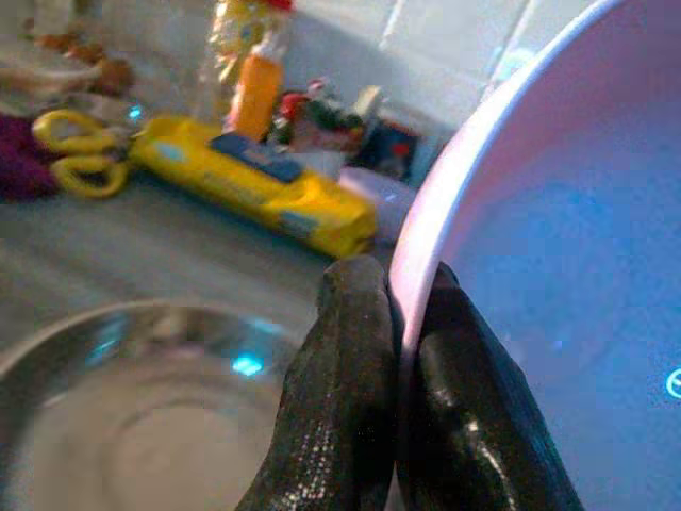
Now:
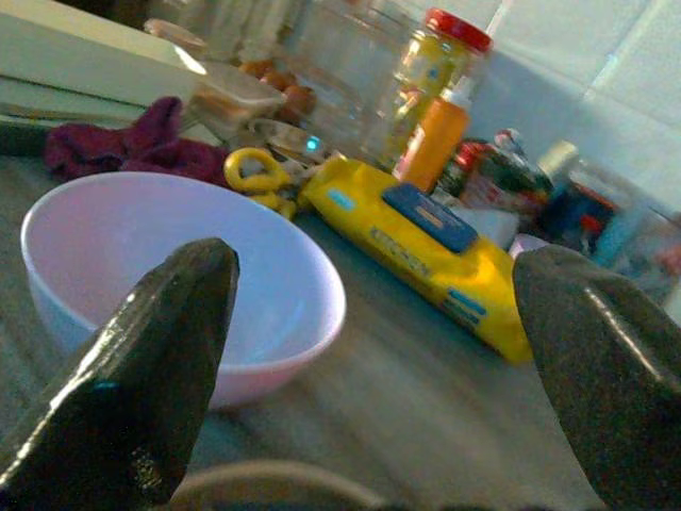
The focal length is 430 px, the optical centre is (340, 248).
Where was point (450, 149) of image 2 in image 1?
[272, 101]
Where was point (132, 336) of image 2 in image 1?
on the gripper
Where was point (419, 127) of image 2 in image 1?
[239, 83]
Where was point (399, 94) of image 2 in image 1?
[218, 57]
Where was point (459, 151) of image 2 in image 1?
[281, 103]
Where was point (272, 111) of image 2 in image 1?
[86, 85]
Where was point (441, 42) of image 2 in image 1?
[245, 2]
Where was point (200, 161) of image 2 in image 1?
[2, 132]
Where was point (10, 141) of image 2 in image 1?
out of view
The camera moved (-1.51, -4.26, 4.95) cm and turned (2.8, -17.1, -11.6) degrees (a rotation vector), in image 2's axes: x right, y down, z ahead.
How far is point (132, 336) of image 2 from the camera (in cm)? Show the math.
Same point in image 1: it moves with the camera, so can't triangulate
Depth by eye ≈ 6.2 cm
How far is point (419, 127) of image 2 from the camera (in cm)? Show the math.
Same point in image 1: (239, 83)
Lens distortion: small
Without the rotation = (239, 83) rotated by (-2.8, 17.1, 11.6) degrees = (401, 105)
Parallax in y = 105 - 127 = -22 px
Pixels from centre = 105 - 248 = -143 px
Depth = (focal length * move down - pixels from centre * move ahead) / parallax = (430 * (-4.26) - (-143) * 4.95) / (-22) = (-1831.8 - (-707.85)) / (-22) = -1123.95 / (-22) = 51.1 cm
